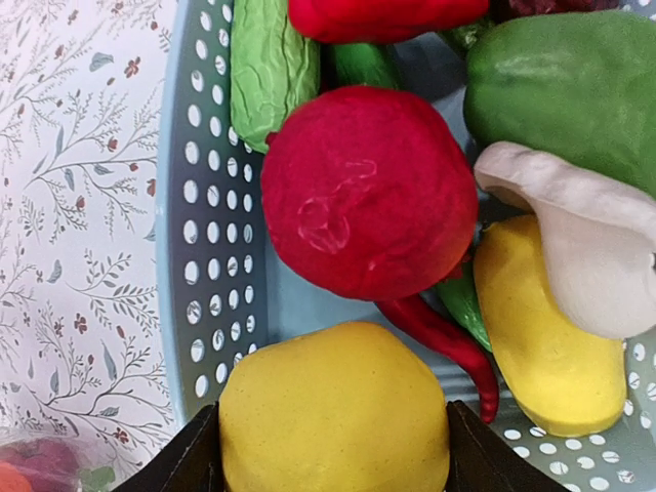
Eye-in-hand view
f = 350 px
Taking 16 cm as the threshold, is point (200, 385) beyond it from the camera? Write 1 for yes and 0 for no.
0
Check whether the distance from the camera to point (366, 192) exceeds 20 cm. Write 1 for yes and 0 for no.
0
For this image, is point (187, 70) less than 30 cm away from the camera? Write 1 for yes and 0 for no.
1
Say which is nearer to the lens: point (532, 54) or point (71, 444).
point (532, 54)
